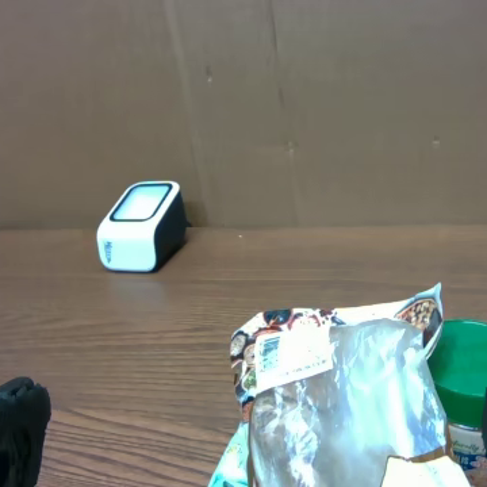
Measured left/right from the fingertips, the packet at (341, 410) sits 3cm right.
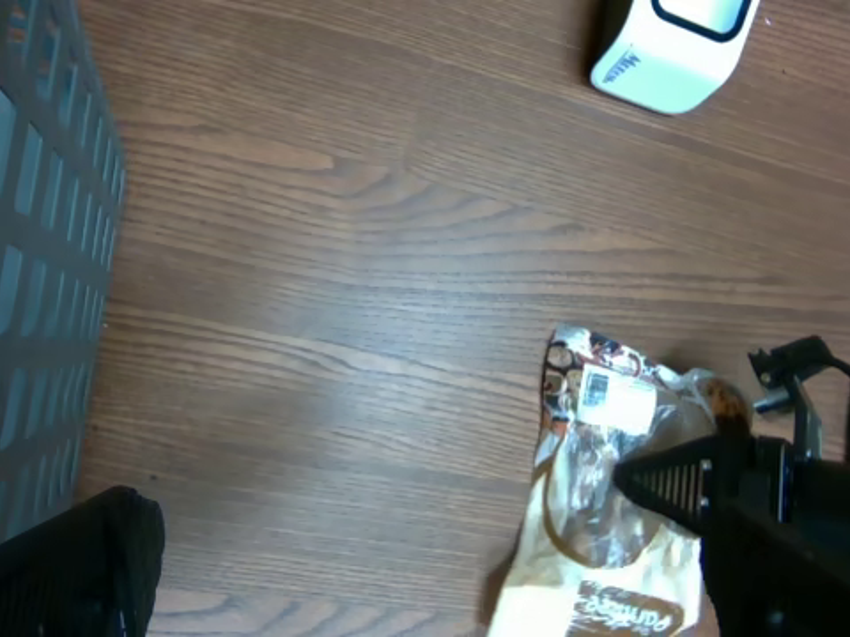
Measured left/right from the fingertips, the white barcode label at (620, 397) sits 14cm right.
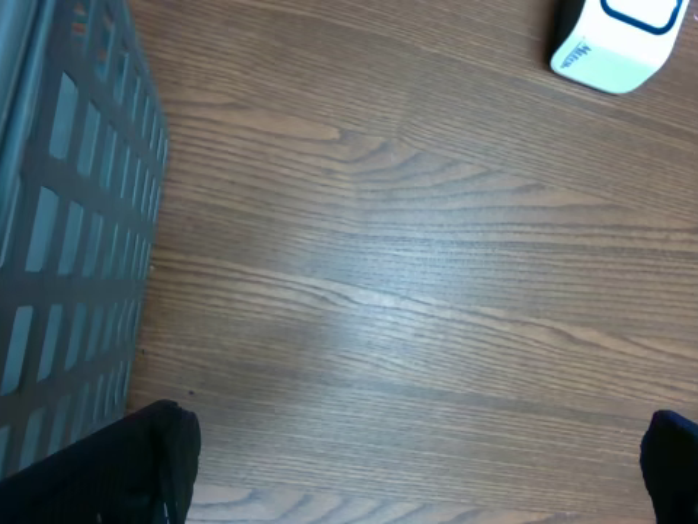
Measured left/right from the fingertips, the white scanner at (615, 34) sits 16cm right.
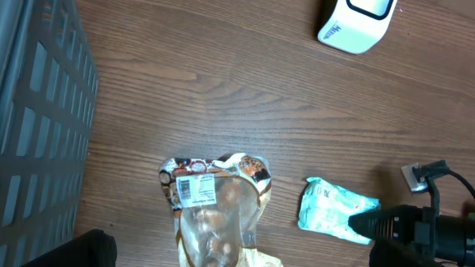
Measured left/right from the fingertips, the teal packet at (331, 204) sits 13cm right.
